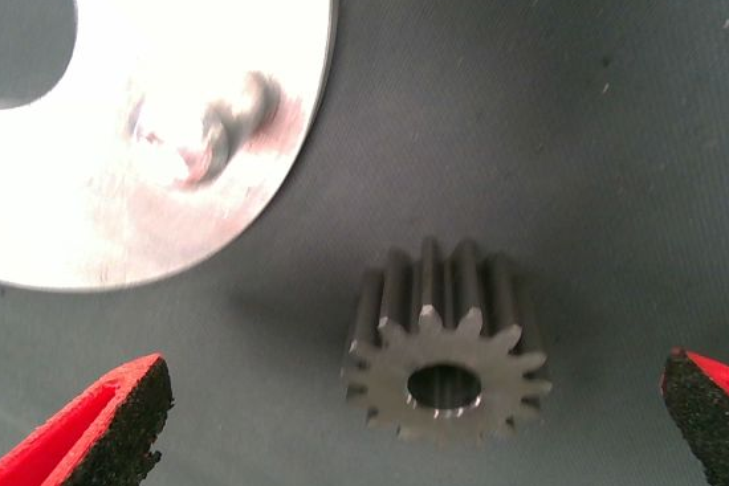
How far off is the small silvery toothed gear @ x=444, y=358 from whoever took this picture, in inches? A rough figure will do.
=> 4 inches.
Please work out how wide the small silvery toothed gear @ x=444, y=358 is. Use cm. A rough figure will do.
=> 4 centimetres.
